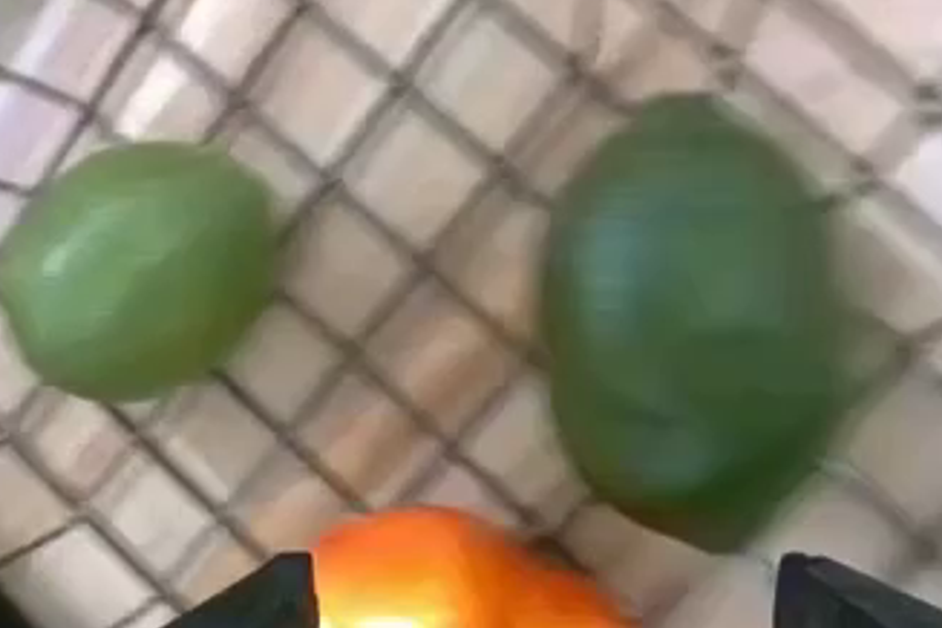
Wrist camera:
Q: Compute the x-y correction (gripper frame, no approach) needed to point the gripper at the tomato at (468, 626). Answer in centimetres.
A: 1.0 to the left and 2.4 down
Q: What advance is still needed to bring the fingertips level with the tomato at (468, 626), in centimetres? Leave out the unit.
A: 3.1
